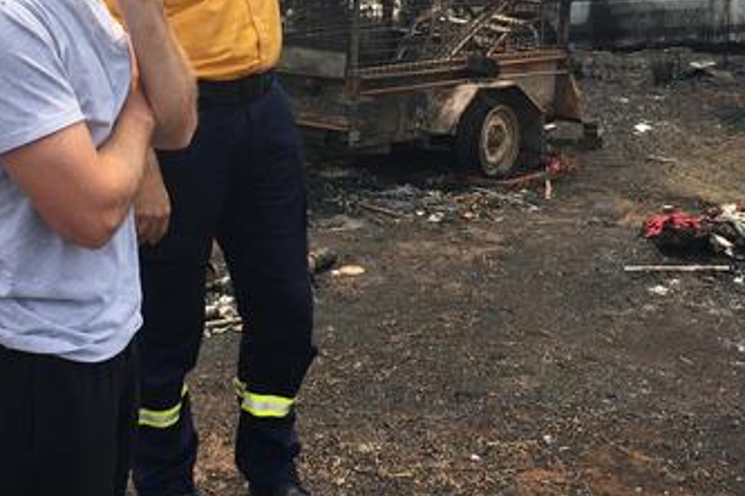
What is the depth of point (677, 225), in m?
5.637
